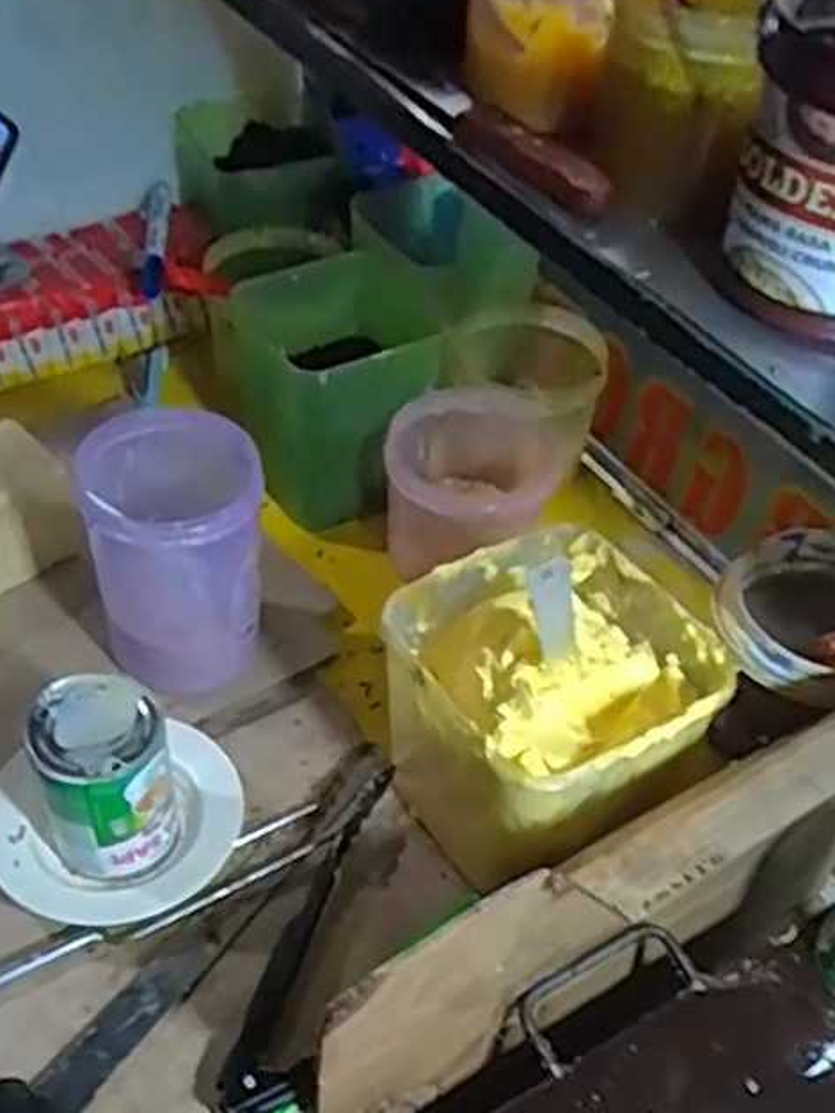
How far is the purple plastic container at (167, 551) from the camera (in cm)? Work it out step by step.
Opposite edges: (150, 406), (218, 687)
Real size ≈ 18.8 cm
Apparent size = √((218 − 150)² + (687 − 406)²) = 289 px
Focal length ≈ 1100 px
Depth = focal length × real size ÷ apparent size = 1100 × 18.8 ÷ 289 = 71.6 cm
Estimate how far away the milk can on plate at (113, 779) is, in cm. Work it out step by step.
Opposite edges: (104, 674), (104, 884)
Real size ≈ 11.8 cm
Apparent size = 884 − 674 = 210 px
Depth = focal length × real size ÷ apparent size = 1100 × 11.8 ÷ 210 = 61.8 cm
